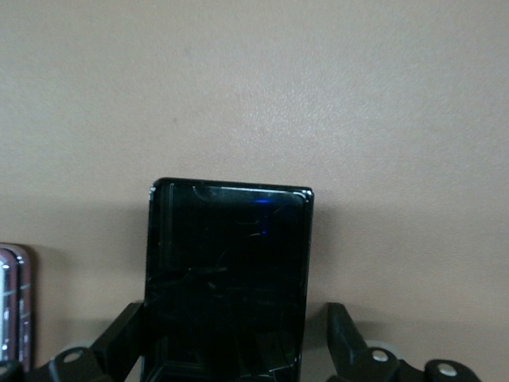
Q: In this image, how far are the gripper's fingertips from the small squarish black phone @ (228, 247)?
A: 54 millimetres
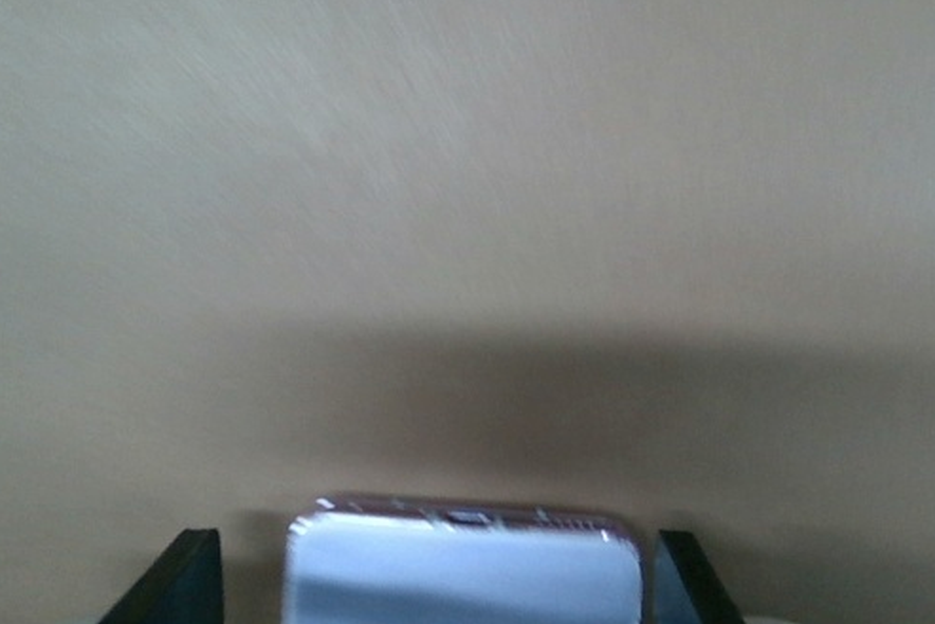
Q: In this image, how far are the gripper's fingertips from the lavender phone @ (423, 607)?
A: 18 millimetres
